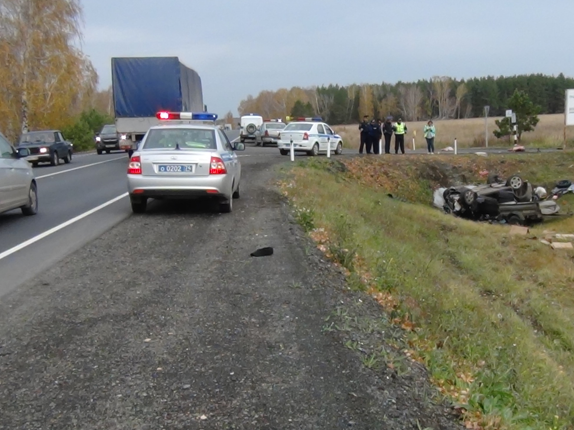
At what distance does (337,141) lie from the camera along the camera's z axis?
32.3m

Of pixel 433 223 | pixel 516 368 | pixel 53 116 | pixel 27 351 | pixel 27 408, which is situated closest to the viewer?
pixel 27 408

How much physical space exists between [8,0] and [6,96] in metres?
6.93

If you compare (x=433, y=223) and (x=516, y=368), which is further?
(x=433, y=223)

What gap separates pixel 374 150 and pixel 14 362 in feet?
88.1

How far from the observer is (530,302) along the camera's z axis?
1217 centimetres

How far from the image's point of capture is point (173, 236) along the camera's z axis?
34.3 ft

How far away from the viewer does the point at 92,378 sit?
16.3ft

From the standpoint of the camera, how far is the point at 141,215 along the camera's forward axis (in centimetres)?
1245

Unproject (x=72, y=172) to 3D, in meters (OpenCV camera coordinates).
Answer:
(-7.49, -1.47, 23.99)

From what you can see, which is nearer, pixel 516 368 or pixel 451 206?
pixel 516 368

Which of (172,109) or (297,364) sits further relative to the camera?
(172,109)

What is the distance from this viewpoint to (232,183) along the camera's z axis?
12.7 m

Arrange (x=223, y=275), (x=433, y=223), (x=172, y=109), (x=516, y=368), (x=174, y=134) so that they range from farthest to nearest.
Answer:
(x=172, y=109)
(x=433, y=223)
(x=174, y=134)
(x=223, y=275)
(x=516, y=368)

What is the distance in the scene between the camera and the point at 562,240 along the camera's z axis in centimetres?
1712

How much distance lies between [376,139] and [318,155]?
113 inches

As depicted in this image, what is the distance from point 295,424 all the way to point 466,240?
13.0 meters

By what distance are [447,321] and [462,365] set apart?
5.22 ft

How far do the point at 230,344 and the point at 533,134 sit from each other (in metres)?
47.0

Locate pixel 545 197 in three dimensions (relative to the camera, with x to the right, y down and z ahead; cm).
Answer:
(918, -62, 2297)

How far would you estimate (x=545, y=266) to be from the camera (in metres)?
14.8

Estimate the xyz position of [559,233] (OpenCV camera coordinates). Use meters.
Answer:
(7.66, 0.51, 18.12)

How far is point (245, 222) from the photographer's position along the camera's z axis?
11423 millimetres
